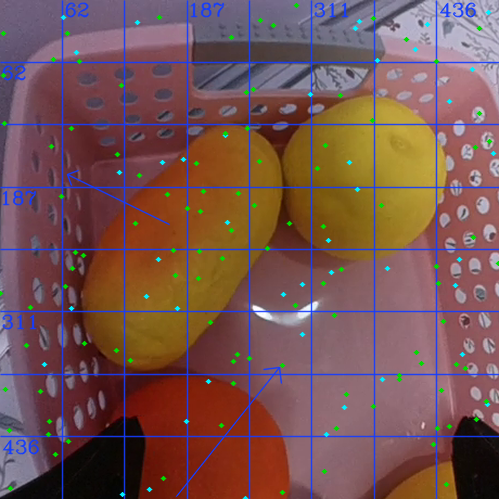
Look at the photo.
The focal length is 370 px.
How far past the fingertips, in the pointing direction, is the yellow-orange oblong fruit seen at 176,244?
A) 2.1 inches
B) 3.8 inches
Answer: A)
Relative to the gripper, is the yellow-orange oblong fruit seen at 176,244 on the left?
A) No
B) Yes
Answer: B)
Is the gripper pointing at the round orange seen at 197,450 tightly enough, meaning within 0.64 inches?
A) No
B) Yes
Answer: A)
